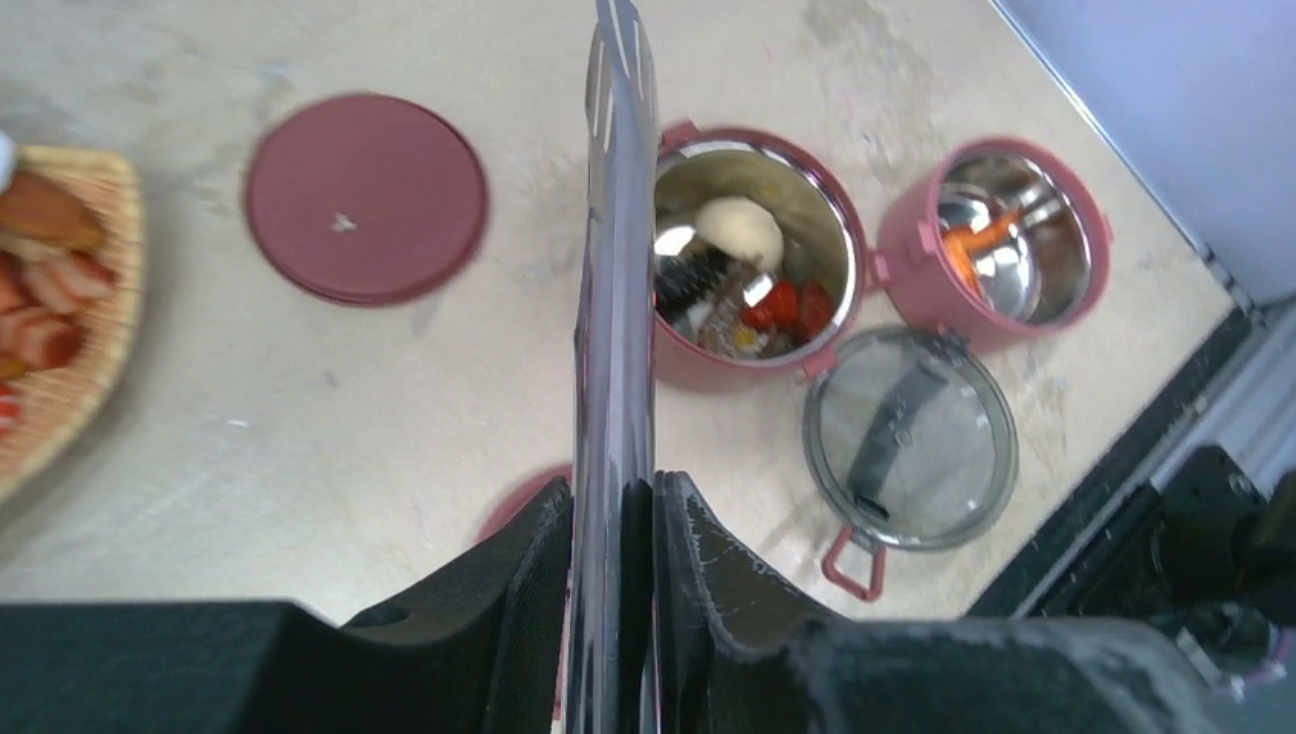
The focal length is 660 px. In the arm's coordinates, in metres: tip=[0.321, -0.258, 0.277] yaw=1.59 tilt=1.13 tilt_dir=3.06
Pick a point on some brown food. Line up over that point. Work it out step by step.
Brown food: pixel (46, 214)
Where the gripper would land: (624, 478)
Error right in the picture ≈ -0.268 m
Error up in the picture ≈ 0.151 m
Picture right, in the arm's axes = (cos(yaw), sin(yaw)) = (cos(1.59), sin(1.59)) = (-0.019, 1.000)
Picture up, in the arm's axes = (-sin(yaw), cos(yaw)) = (-1.000, -0.019)
Move = error right × picture right + error up × picture up = -0.268 × (-0.019, 1.000) + 0.151 × (-1.000, -0.019) = (-0.146, -0.271) m
Target = tip + move = (0.321, -0.258) + (-0.146, -0.271) = (0.175, -0.529) m
Length of the move = √((-0.146)² + (-0.271)²) = 0.308 m
Lined up before the move (within 0.02 m)? 0.308 ≥ 0.02, so no
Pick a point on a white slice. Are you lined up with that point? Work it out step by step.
White slice: pixel (735, 222)
Where the gripper would land: (624, 478)
Error right in the picture ≈ 0.103 m
Error up in the picture ≈ 0.186 m
Picture right, in the arm's axes = (cos(yaw), sin(yaw)) = (cos(1.59), sin(1.59)) = (-0.019, 1.000)
Picture up, in the arm's axes = (-sin(yaw), cos(yaw)) = (-1.000, -0.019)
Move = error right × picture right + error up × picture up = 0.103 × (-0.019, 1.000) + 0.186 × (-1.000, -0.019) = (-0.188, 0.099) m
Target = tip + move = (0.321, -0.258) + (-0.188, 0.099) = (0.133, -0.159) m
Length of the move = √((-0.188)² + 0.099²) = 0.212 m
Lined up (within 0.02 m)? 0.212 ≥ 0.02, so no
